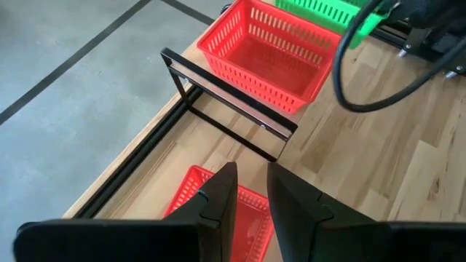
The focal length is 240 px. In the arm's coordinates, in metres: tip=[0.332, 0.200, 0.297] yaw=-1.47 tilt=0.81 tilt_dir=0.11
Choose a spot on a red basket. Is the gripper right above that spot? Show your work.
Red basket: pixel (253, 221)
Where the gripper would land: (244, 228)
Gap right in the picture ≈ 0.014 m
Gap up in the picture ≈ 0.011 m
Picture right, in the arm's axes = (cos(yaw), sin(yaw)) = (cos(-1.47), sin(-1.47)) = (0.101, -0.995)
Picture up, in the arm's axes = (-sin(yaw), cos(yaw)) = (0.995, 0.101)
Move = gap right × picture right + gap up × picture up = 0.014 × (0.101, -0.995) + 0.011 × (0.995, 0.101) = (0.012, -0.013) m
Goal = tip + move = (0.332, 0.200) + (0.012, -0.013) = (0.344, 0.187) m
Distance to move = √(0.012² + (-0.013)²) = 0.018 m
Lined up (within 0.02 m)? 0.018 < 0.02, so yes
